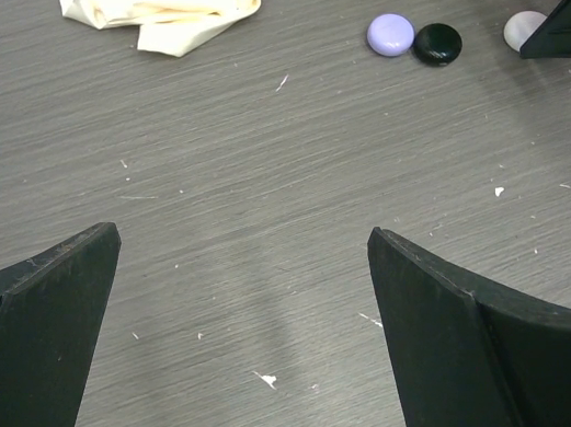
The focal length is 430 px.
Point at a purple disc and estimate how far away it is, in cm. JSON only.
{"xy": [390, 34], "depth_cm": 45.3}
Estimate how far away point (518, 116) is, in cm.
43.8
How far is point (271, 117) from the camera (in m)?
0.445
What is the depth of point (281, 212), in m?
0.409
